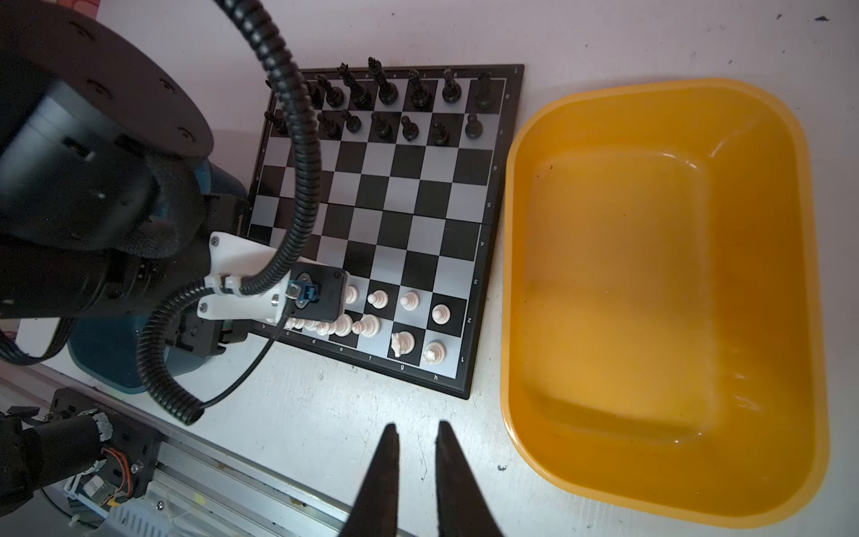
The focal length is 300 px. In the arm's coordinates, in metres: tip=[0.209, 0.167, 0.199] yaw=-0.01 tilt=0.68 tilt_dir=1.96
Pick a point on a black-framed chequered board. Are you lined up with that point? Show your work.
Black-framed chequered board: at (410, 207)
Spot straight below the gripper: (469, 361)
Gap right in the image ≈ -0.052 m
Gap up in the image ≈ 0.132 m
Image right, in the arm's axes = (cos(yaw), sin(yaw)) = (cos(-0.01), sin(-0.01)) = (1.000, -0.010)
Image up, in the arm's axes = (-sin(yaw), cos(yaw)) = (0.010, 1.000)
Move = gap right · image right + gap up · image up = -0.052 · (1.000, -0.010) + 0.132 · (0.010, 1.000) = (-0.051, 0.133) m
Goal = tip + move = (0.209, 0.167) + (-0.051, 0.133) = (0.158, 0.300) m
Distance to move = √((-0.051)² + 0.133²) = 0.142 m
Lined up (within 0.02 m)? 0.142 ≥ 0.02, so no
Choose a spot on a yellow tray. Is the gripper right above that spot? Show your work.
Yellow tray: at (663, 383)
Spot straight below the gripper: (469, 361)
Gap right in the image ≈ 0.144 m
Gap up in the image ≈ -0.011 m
Image right, in the arm's axes = (cos(yaw), sin(yaw)) = (cos(-0.01), sin(-0.01)) = (1.000, -0.010)
Image up, in the arm's axes = (-sin(yaw), cos(yaw)) = (0.010, 1.000)
Move = gap right · image right + gap up · image up = 0.144 · (1.000, -0.010) + (-0.011) · (0.010, 1.000) = (0.144, -0.012) m
Goal = tip + move = (0.209, 0.167) + (0.144, -0.012) = (0.353, 0.155) m
Distance to move = √(0.144² + (-0.012)²) = 0.144 m
Lined up (within 0.02 m)? 0.144 ≥ 0.02, so no
